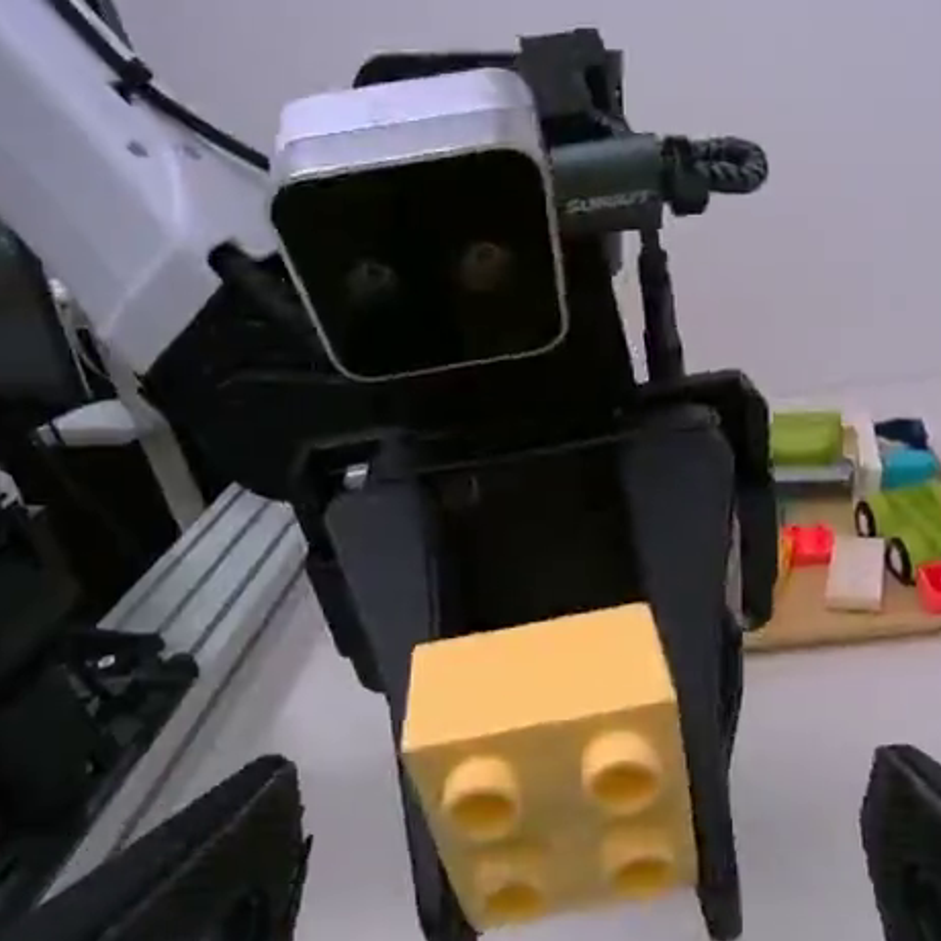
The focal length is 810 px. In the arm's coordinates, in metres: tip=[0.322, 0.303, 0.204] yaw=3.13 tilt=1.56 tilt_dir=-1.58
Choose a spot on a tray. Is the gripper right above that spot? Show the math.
Tray: pixel (905, 618)
Where the gripper would land: (587, 794)
Error right in the image ≈ 0.149 m
Error up in the image ≈ 0.314 m
Image right, in the arm's axes = (cos(yaw), sin(yaw)) = (cos(3.13), sin(3.13)) = (-1.000, 0.012)
Image up, in the arm's axes = (-sin(yaw), cos(yaw)) = (-0.012, -1.000)
Move = error right · image right + error up · image up = 0.149 · (-1.000, 0.012) + 0.314 · (-0.012, -1.000) = (-0.153, -0.312) m
Goal = tip + move = (0.322, 0.303) + (-0.153, -0.312) = (0.169, -0.009) m
Length of the move = √((-0.153)² + (-0.312)²) = 0.347 m
Lined up (within 0.02 m)? 0.347 ≥ 0.02, so no
